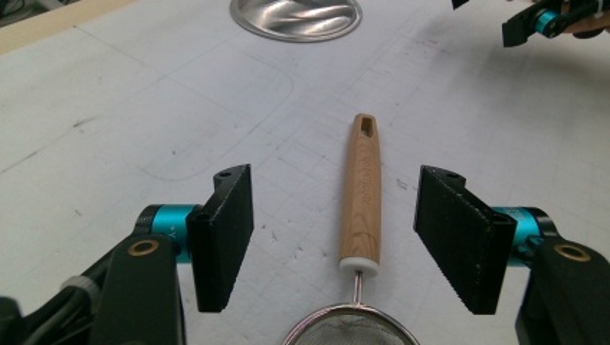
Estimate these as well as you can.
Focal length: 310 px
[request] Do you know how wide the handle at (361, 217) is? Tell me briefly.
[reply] A grasp on the handle at (361, 217) requires a jaw opening of about 2.1 centimetres.
